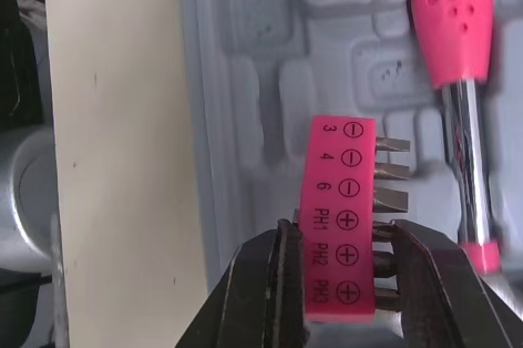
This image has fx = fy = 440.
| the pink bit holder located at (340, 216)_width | 1.7 cm. |
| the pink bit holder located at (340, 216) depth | 9.9 cm. |
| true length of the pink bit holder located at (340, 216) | 4.8 cm. |
